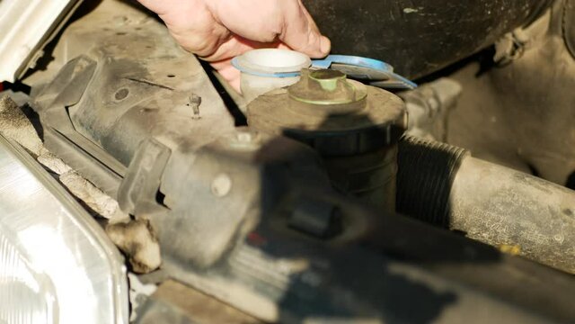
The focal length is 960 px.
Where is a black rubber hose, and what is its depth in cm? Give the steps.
Location: (426, 178)
Edge pixels: (425, 220), (427, 140)
Apparent size = sqrt((427 - 425)**2 + (220 - 140)**2) = 80 px
Real size ~ 5.5 cm
Depth = focal length * real size / apparent size = 960 * 5.5 / 80 = 66.0 cm
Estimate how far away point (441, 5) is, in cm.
74.2
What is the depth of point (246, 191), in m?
0.486
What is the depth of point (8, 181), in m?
0.553
